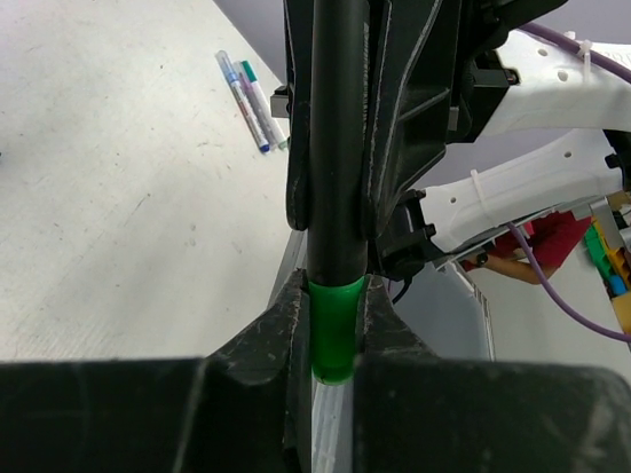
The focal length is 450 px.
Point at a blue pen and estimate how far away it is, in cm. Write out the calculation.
Location: (222, 57)
Opposite edges: (220, 52), (266, 152)
Size in the image = √((266 − 220)² + (152 − 52)²) = 110 px
Physical size ≈ 13.7 cm
Distance = focal length × physical size ÷ size in the image = 450 × 13.7 ÷ 110 = 56.0 cm
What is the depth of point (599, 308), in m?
2.327
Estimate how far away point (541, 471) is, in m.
0.029
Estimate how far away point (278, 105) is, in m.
0.197
